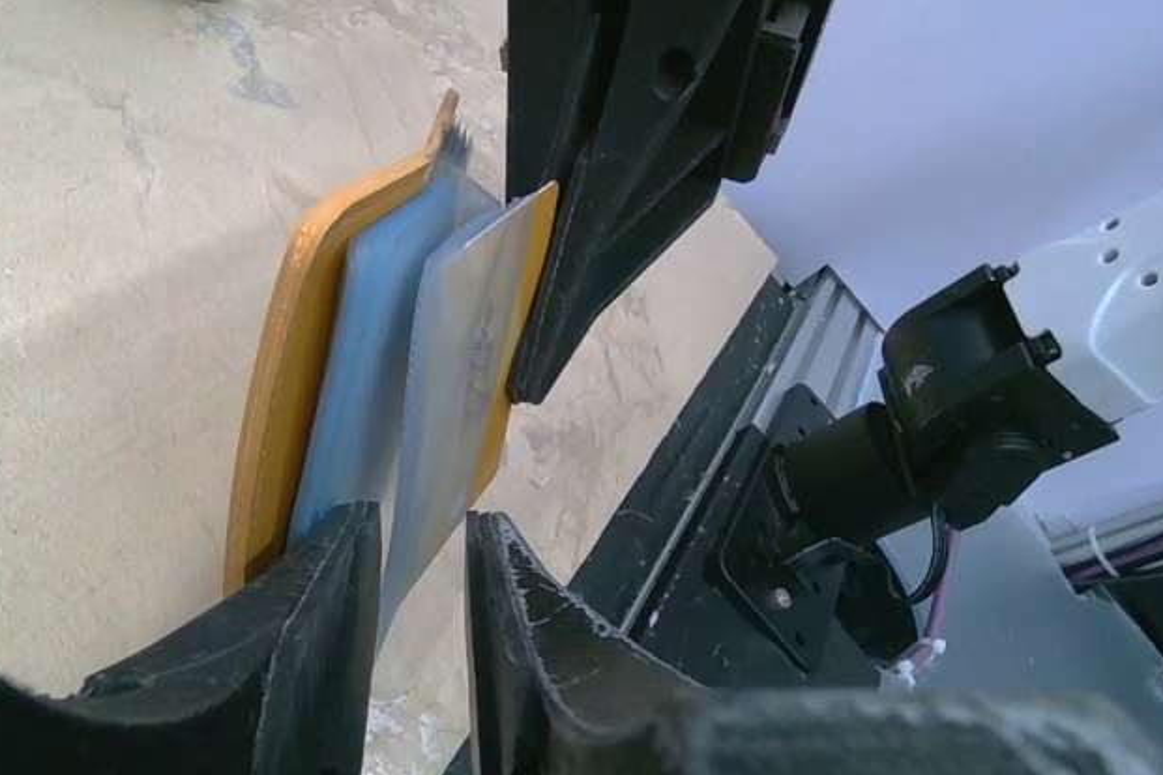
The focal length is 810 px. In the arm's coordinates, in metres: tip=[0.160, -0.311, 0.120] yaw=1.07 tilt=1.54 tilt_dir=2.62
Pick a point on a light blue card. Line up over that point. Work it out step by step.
Light blue card: at (368, 358)
Where the gripper would land: (397, 545)
Offset right in the picture ≈ -0.026 m
Offset up in the picture ≈ 0.008 m
Picture right, in the arm's axes = (cos(yaw), sin(yaw)) = (cos(1.07), sin(1.07)) = (0.480, 0.877)
Picture up, in the arm's axes = (-sin(yaw), cos(yaw)) = (-0.877, 0.480)
Move = offset right × picture right + offset up × picture up = -0.026 × (0.480, 0.877) + 0.008 × (-0.877, 0.480) = (-0.019, -0.019) m
New position = tip + move = (0.160, -0.311) + (-0.019, -0.019) = (0.141, -0.330) m
Distance to move = √((-0.019)² + (-0.019)²) = 0.027 m
Lined up before the move (within 0.02 m)? 0.027 ≥ 0.02, so no
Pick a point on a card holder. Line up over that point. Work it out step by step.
Card holder: at (276, 388)
Where the gripper would land: (397, 545)
Offset right in the picture ≈ -0.039 m
Offset up in the picture ≈ -0.002 m
Picture right, in the arm's axes = (cos(yaw), sin(yaw)) = (cos(1.07), sin(1.07)) = (0.480, 0.877)
Picture up, in the arm's axes = (-sin(yaw), cos(yaw)) = (-0.877, 0.480)
Move = offset right × picture right + offset up × picture up = -0.039 × (0.480, 0.877) + (-0.002) × (-0.877, 0.480) = (-0.017, -0.035) m
New position = tip + move = (0.160, -0.311) + (-0.017, -0.035) = (0.143, -0.346) m
Distance to move = √((-0.017)² + (-0.035)²) = 0.039 m
Lined up before the move (within 0.02 m)? 0.039 ≥ 0.02, so no
